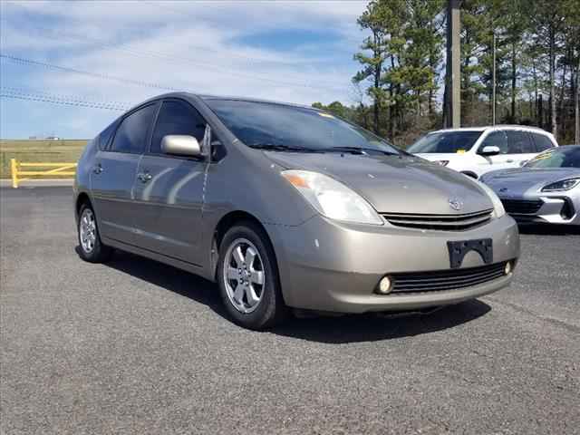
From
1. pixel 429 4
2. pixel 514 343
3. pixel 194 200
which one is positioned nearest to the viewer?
pixel 514 343

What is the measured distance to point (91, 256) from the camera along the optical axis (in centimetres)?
600

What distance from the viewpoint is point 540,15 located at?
41906 millimetres

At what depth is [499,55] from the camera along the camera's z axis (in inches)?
1886

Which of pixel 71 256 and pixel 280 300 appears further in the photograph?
pixel 71 256

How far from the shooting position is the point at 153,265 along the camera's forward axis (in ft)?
19.2

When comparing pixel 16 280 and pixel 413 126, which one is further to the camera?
pixel 413 126

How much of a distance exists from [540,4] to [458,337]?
1713 inches

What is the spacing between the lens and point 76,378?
300 centimetres

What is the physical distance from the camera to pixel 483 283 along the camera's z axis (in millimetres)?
3656

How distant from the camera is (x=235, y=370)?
10.0ft

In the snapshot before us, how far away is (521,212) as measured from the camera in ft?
25.0

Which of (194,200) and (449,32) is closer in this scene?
(194,200)

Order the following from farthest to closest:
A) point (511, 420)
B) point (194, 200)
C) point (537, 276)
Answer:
point (537, 276) → point (194, 200) → point (511, 420)

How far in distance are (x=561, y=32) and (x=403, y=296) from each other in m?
45.0

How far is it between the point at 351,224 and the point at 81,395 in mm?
1579

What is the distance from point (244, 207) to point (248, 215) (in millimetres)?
59

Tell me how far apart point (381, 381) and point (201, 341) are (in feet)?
3.79

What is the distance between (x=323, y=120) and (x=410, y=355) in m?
2.33

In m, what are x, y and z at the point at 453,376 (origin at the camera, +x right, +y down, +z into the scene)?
(0.78, 0.76, 2.92)

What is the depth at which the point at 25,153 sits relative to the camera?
2045 inches

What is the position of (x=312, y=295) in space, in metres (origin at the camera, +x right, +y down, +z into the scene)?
(0.12, 0.43, 3.34)

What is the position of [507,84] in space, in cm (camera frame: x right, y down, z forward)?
(1833, -1117, 5125)
